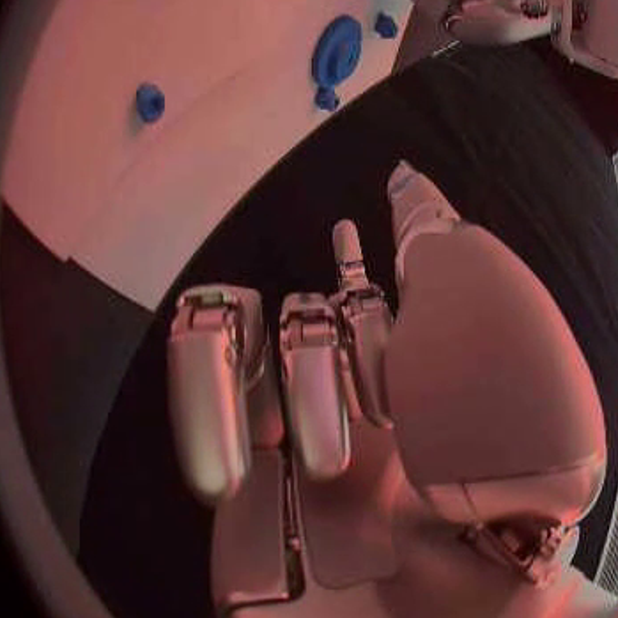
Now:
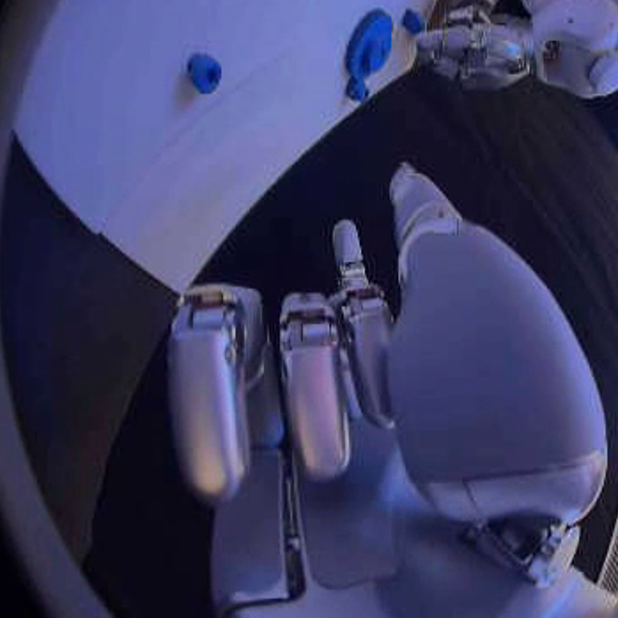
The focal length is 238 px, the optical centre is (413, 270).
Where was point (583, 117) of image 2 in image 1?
[573, 122]
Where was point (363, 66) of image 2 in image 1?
[331, 74]
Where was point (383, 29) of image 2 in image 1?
[351, 35]
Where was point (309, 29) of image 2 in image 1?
[264, 42]
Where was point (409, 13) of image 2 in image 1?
[381, 17]
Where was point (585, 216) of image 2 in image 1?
[575, 220]
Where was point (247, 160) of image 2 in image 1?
[209, 178]
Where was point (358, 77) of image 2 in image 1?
[327, 85]
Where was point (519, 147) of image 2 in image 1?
[508, 151]
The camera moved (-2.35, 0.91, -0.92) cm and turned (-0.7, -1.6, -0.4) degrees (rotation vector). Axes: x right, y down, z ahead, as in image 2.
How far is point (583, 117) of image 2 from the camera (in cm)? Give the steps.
Match in image 1: (573, 122)
Lens distortion: too large to triangulate
Depth ≈ 149.7 cm
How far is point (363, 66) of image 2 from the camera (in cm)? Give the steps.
Match in image 1: (331, 74)
Lens distortion: too large to triangulate
Depth ≈ 19.8 cm
